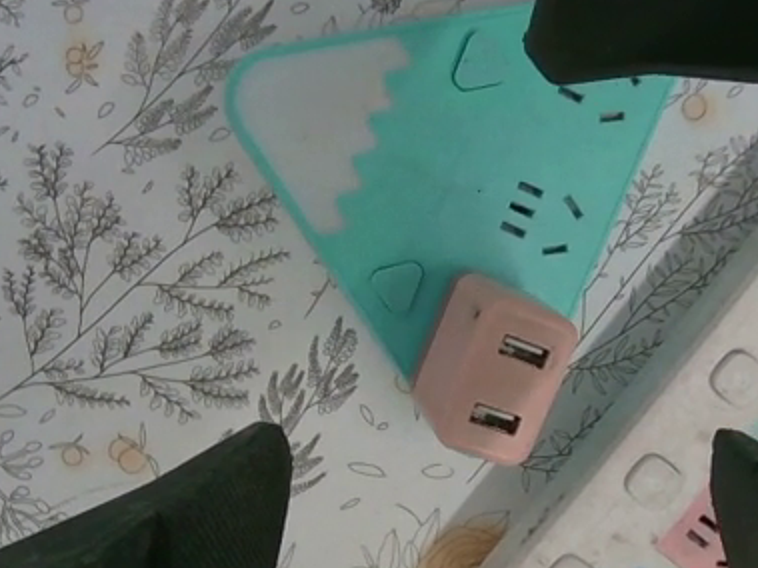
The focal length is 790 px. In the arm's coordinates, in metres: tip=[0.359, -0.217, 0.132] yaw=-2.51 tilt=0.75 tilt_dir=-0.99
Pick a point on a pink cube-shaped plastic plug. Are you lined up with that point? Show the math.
Pink cube-shaped plastic plug: at (495, 369)
Where the gripper would land if lowered straight down: (491, 400)
Error right in the image ≈ 0.001 m
Error up in the image ≈ 0.008 m
Image right, in the arm's axes = (cos(yaw), sin(yaw)) = (cos(-2.51), sin(-2.51)) = (-0.807, -0.590)
Image up, in the arm's axes = (-sin(yaw), cos(yaw)) = (0.590, -0.807)
Move = error right × image right + error up × image up = 0.001 × (-0.807, -0.590) + 0.008 × (0.590, -0.807) = (0.004, -0.007) m
Target = tip + move = (0.359, -0.217) + (0.004, -0.007) = (0.363, -0.224) m
Length of the move = √(0.004² + (-0.007)²) = 0.008 m
Lined up (within 0.02 m)? 0.008 < 0.02, so yes
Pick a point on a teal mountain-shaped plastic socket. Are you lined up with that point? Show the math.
Teal mountain-shaped plastic socket: at (419, 163)
Where the gripper would land if lowered straight down: (491, 400)
Error right in the image ≈ -0.019 m
Error up in the image ≈ 0.060 m
Image right, in the arm's axes = (cos(yaw), sin(yaw)) = (cos(-2.51), sin(-2.51)) = (-0.807, -0.590)
Image up, in the arm's axes = (-sin(yaw), cos(yaw)) = (0.590, -0.807)
Move = error right × image right + error up × image up = -0.019 × (-0.807, -0.590) + 0.060 × (0.590, -0.807) = (0.051, -0.037) m
Target = tip + move = (0.359, -0.217) + (0.051, -0.037) = (0.410, -0.254) m
Length of the move = √(0.051² + (-0.037)²) = 0.063 m
Lined up (within 0.02 m)? 0.063 ≥ 0.02, so no
